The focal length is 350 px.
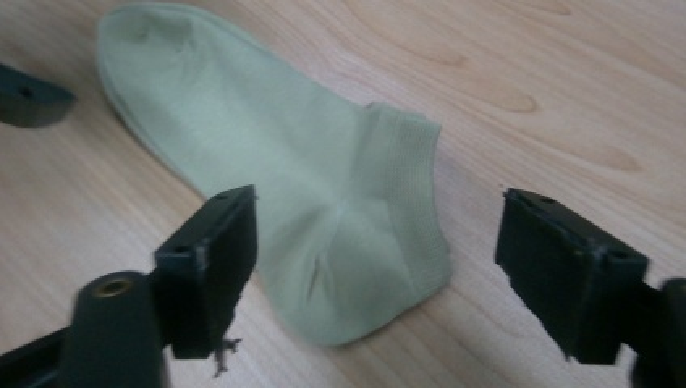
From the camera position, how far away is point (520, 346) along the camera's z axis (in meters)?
0.136

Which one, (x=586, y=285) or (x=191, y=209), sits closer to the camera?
(x=586, y=285)

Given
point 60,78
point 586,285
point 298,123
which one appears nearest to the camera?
point 586,285

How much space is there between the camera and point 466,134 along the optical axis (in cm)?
16.8

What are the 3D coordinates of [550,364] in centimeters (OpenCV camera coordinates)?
(8.0, 6.5, 13.3)

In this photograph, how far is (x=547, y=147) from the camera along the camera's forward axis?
0.164 m

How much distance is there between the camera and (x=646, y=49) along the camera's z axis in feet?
0.592

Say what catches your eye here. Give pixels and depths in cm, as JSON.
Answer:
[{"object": "ribbed cuff", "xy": [400, 201], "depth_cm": 14.2}]

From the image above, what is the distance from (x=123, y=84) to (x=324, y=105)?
0.104 m

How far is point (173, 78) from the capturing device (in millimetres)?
176

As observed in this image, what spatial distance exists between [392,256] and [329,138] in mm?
58

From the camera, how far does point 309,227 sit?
5.63 inches

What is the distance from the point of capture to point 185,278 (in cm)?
6.4

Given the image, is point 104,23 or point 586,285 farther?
point 104,23

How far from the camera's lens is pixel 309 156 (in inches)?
6.17

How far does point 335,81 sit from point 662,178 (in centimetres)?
15.7

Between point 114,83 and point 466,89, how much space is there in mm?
178

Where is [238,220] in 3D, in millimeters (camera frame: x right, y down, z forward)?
(-24, 6, 82)
